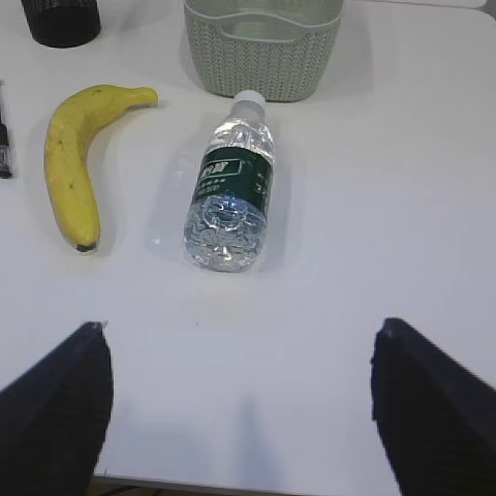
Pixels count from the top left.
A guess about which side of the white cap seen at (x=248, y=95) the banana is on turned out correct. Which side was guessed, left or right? left
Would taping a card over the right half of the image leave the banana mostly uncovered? yes
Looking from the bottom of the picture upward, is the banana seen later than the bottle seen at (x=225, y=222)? yes
